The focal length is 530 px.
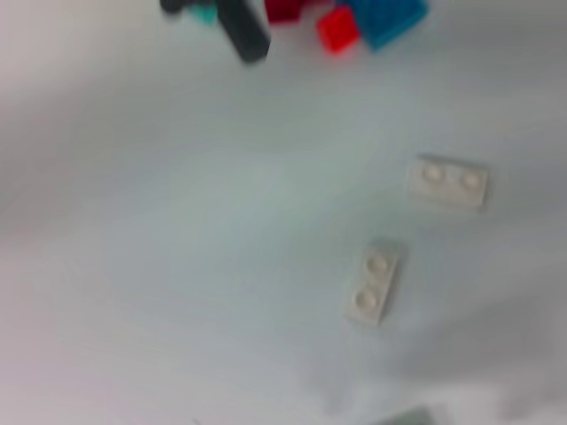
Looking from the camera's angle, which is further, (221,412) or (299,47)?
(299,47)

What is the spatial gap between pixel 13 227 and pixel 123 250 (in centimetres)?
5.6

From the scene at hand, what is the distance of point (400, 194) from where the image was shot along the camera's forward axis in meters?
0.24

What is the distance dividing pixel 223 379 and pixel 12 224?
0.413ft

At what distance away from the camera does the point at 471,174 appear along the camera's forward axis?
238 mm

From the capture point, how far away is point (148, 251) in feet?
0.82

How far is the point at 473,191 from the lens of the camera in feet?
0.78

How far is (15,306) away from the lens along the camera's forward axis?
0.25 m

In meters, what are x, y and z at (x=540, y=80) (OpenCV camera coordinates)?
(0.117, -0.063, 0.251)

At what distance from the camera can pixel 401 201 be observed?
9.59 inches

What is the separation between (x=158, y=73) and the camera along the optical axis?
0.27m

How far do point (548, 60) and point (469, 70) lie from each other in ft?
0.12

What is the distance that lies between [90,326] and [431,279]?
15.2 cm

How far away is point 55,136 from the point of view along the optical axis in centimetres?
26.9

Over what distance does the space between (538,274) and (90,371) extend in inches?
7.79

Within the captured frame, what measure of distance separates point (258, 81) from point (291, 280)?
0.329 feet

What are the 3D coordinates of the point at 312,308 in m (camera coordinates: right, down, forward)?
(0.010, 0.041, 0.236)

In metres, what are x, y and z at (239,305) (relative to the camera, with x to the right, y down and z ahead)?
(-0.022, 0.040, 0.239)

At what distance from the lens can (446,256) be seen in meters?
0.24

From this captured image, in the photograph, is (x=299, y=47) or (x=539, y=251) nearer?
(x=539, y=251)
